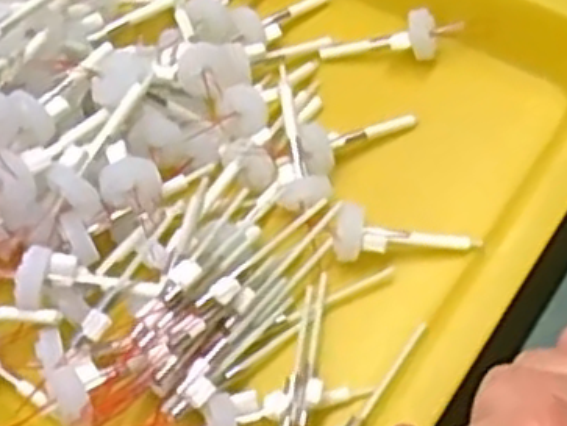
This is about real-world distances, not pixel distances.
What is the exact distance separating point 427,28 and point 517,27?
36mm

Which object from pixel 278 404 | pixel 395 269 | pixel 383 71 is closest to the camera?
pixel 278 404

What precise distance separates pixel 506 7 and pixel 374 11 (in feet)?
0.20

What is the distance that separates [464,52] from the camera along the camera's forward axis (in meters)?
0.40

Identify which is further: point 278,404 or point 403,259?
point 403,259

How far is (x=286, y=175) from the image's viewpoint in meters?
0.37

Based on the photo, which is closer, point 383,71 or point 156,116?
point 156,116

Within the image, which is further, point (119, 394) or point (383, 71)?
point (383, 71)

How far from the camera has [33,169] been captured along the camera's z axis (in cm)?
33.5

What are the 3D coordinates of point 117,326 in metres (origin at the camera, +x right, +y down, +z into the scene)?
(-0.056, 0.038, 0.343)

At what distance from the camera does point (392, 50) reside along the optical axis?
1.324 feet

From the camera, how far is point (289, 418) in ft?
1.05

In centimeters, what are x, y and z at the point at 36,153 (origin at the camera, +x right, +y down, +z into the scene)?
(-8.2, -2.0, 33.6)

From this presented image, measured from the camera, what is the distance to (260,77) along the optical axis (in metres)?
0.41

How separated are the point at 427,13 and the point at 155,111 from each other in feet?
0.38

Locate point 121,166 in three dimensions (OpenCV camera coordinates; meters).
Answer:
(-0.056, -0.016, 0.347)

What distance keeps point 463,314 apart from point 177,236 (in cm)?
10.4

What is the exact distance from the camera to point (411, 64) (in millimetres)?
406

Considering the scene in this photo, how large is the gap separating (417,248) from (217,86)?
95mm

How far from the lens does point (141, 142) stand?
370mm

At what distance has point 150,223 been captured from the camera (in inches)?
13.96

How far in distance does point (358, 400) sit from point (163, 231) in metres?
0.09

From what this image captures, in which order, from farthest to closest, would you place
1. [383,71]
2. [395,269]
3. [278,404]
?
[383,71] → [395,269] → [278,404]
